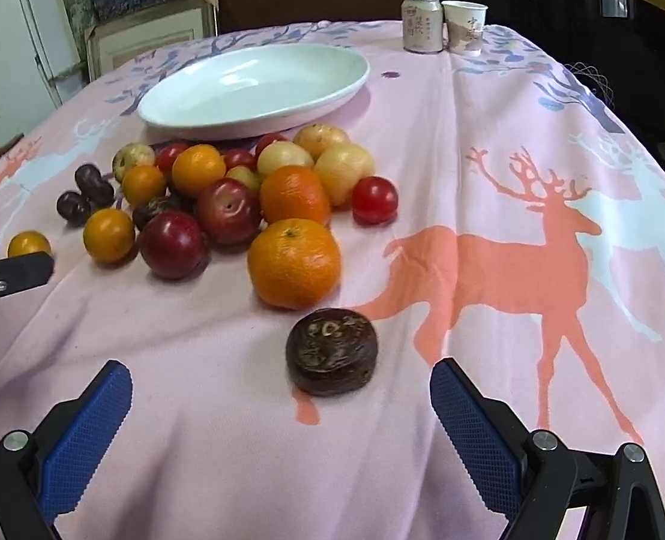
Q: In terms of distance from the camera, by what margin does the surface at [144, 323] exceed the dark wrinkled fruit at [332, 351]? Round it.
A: 4 centimeters.
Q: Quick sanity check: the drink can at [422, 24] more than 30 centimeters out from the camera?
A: Yes.
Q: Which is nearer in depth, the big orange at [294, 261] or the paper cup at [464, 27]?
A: The big orange.
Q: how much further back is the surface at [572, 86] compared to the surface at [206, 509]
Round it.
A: 26 centimeters.
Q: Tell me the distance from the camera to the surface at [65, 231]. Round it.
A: 25 centimeters.
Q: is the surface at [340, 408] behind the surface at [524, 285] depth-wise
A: No.
